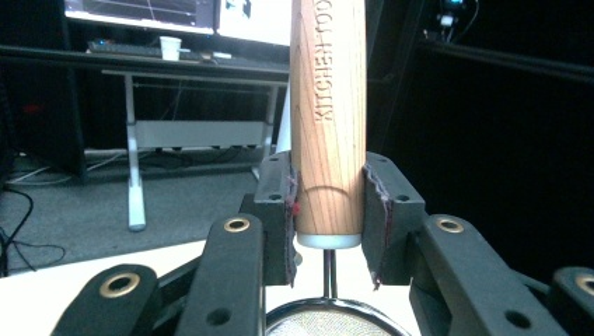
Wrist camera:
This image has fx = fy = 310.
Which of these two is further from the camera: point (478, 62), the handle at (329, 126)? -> Point (478, 62) lies farther out.
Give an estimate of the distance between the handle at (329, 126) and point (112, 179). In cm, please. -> I'd say 178.2 centimeters.
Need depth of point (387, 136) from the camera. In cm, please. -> About 137.8 centimeters from the camera.
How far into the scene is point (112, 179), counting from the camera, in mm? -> About 1582 millimeters from the camera.
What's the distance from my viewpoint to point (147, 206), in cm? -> Approximately 143.3 centimeters.
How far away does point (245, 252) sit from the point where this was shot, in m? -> Approximately 0.063 meters.
